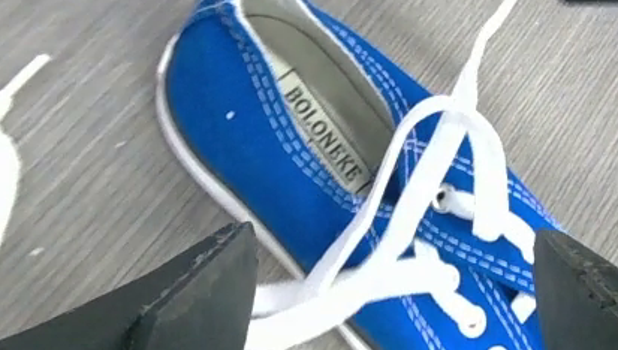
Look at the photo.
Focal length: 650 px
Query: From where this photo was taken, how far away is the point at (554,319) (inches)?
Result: ~4.8 in.
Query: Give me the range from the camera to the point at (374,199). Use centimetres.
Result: ~19.6 cm.
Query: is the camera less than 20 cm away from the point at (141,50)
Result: No.
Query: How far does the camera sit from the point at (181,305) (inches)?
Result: ~4.0 in.
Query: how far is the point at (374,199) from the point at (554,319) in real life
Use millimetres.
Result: ~82 mm.
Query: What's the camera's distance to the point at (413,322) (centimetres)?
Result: ~20.8 cm.
